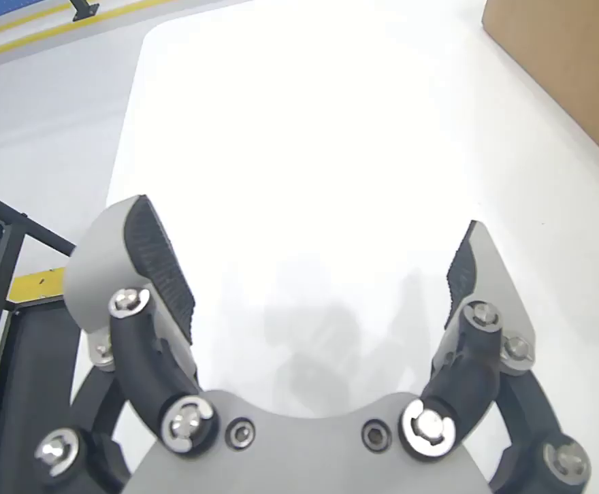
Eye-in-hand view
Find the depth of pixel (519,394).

3.1 inches

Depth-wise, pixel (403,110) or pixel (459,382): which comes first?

pixel (459,382)

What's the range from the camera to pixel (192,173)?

10.1 inches

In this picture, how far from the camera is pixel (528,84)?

9.3 inches

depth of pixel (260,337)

7.9 inches

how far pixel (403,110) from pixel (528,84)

4.0 inches

